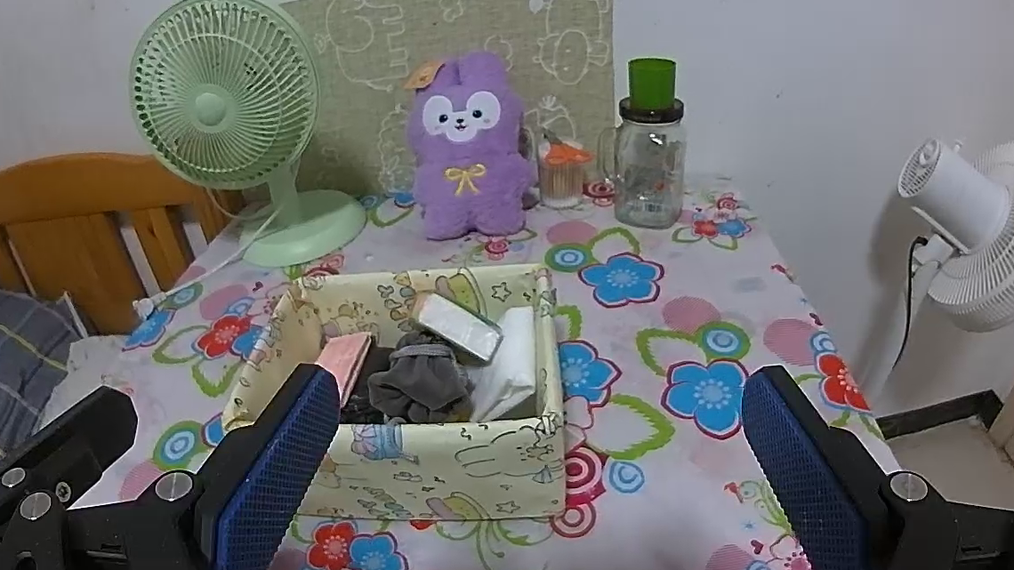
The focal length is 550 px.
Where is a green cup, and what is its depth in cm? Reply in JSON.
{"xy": [652, 83], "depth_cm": 55.8}
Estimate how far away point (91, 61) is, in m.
0.637
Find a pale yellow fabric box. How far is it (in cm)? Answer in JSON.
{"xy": [446, 456], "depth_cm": 26.6}
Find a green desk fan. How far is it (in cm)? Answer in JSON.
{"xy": [228, 119], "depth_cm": 47.3}
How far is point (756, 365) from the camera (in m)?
0.417
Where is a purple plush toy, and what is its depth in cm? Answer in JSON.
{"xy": [466, 150], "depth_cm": 60.9}
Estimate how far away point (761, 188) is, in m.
0.755
